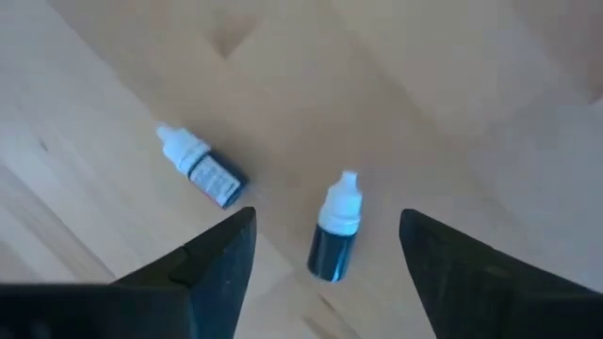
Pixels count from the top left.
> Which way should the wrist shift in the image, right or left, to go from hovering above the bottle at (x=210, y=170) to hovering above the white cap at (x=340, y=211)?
Right.
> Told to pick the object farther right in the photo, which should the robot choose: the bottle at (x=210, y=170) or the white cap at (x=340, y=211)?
The white cap.
